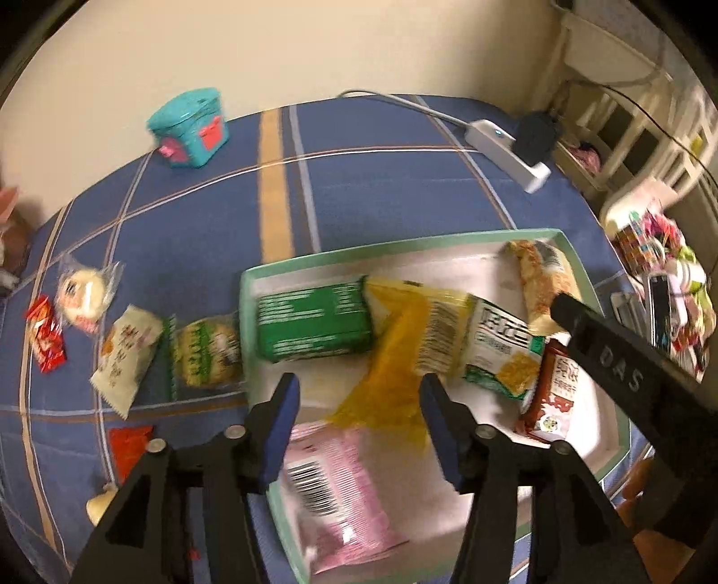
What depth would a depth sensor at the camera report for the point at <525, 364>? Looks like 16.2 cm.
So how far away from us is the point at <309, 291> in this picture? Looks like 18.0 cm.
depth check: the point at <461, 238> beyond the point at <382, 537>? yep
